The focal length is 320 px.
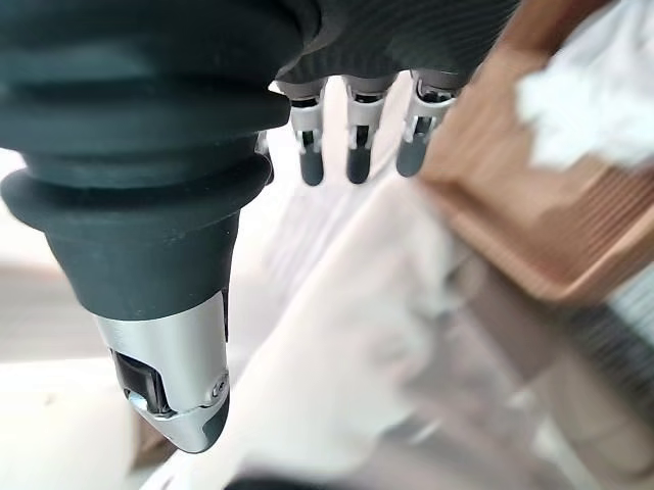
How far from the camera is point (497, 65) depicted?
43.9 centimetres

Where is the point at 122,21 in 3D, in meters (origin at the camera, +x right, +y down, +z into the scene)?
(-0.025, -0.031, 0.041)

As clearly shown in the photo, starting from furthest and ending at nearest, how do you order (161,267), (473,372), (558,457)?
1. (473,372)
2. (558,457)
3. (161,267)

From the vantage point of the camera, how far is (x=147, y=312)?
67mm

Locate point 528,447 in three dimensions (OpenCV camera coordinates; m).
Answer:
(0.222, 0.192, 0.333)

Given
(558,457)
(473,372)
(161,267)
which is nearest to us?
(161,267)

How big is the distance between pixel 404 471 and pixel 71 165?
0.365 meters

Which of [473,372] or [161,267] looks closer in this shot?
[161,267]

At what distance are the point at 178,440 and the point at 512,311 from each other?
41.4 cm

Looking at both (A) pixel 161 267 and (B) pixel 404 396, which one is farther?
(B) pixel 404 396

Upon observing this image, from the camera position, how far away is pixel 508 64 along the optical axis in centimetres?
44.3

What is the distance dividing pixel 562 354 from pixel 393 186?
0.317 m

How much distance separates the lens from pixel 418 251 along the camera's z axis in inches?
18.18

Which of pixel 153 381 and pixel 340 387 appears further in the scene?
pixel 340 387

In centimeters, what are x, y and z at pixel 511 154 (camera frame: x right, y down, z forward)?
(29.7, -16.1, 48.7)

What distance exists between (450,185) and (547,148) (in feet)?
0.440

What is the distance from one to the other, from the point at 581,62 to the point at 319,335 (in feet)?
1.502

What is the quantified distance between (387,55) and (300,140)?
7.5cm

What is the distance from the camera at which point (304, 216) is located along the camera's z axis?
3.924 ft

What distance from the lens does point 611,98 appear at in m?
0.357

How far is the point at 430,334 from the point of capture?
412 millimetres

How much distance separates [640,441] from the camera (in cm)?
29.4

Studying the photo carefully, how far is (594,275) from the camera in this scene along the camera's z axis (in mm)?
314
